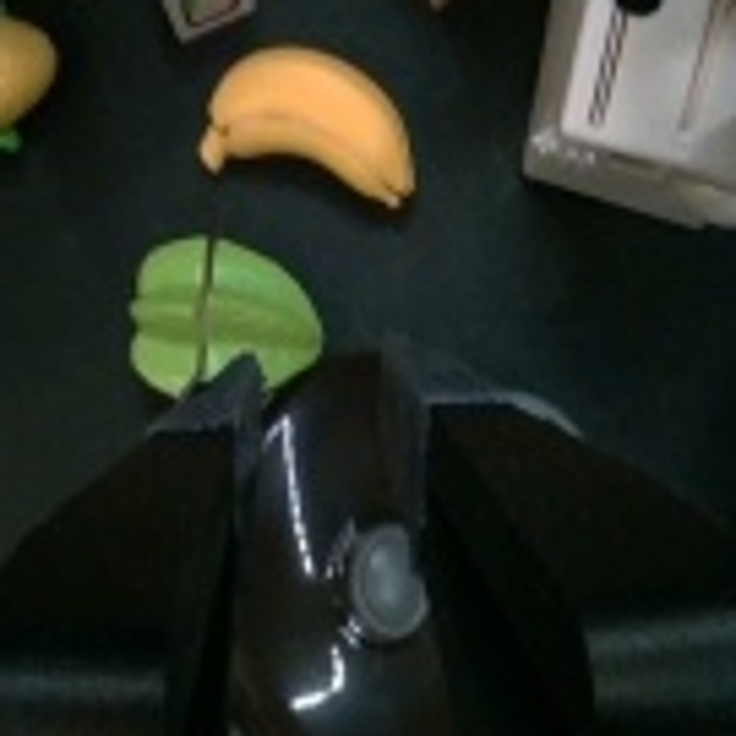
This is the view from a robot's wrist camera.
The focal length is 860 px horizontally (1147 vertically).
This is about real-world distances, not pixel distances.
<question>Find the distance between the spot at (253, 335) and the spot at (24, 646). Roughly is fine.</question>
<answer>Somewhere around 26 centimetres.</answer>
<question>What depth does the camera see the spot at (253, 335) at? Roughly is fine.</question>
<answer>About 33 centimetres from the camera.</answer>
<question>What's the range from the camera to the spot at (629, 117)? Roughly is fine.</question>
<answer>Approximately 26 centimetres.</answer>
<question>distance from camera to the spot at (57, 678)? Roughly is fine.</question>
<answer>7 centimetres, roughly.</answer>
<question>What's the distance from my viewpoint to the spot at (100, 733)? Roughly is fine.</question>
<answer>7 centimetres or so.</answer>
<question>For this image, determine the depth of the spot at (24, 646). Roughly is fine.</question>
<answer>7 centimetres.</answer>
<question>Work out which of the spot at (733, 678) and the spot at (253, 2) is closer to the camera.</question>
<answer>The spot at (733, 678) is nearer the lens.</answer>
